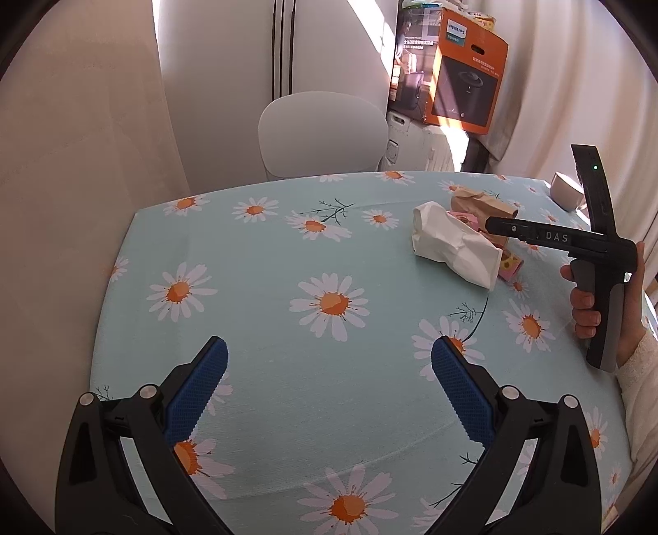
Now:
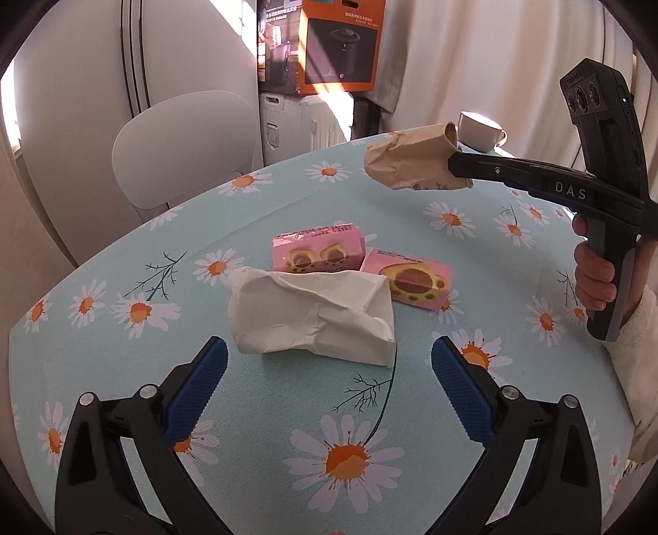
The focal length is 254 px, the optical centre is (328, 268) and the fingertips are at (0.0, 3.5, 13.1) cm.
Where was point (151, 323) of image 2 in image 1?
[326, 235]
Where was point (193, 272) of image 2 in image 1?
[361, 216]
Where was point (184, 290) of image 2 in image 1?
[353, 224]
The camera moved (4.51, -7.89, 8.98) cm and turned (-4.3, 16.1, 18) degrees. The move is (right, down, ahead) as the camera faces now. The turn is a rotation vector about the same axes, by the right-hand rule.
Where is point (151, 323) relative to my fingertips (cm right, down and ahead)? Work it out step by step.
Match in image 1: (326, 235)
Lens distortion: too large to triangulate
Depth by eye ≈ 15.0 cm
Right of the camera ≈ -12.9 cm
Down from the camera ≈ 4.1 cm
From the fingertips = (right, down, depth) - fingertips = (-12.9, 4.1, 15.0) - (0.0, 3.5, 13.1) = (-12.9, 0.6, 1.9) cm
If I closed now, would that point be between the fingertips? no
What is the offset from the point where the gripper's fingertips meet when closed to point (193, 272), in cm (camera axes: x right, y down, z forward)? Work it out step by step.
Match in image 1: (361, 216)
Lens distortion: too large to triangulate
Depth by eye ≈ 18.4 cm
Right of the camera ≈ -10.9 cm
Down from the camera ≈ 0.3 cm
From the fingertips = (right, down, depth) - fingertips = (-10.9, 0.3, 18.4) - (0.0, 3.5, 13.1) = (-10.9, -3.2, 5.3) cm
If I closed now, would that point be between the fingertips? no
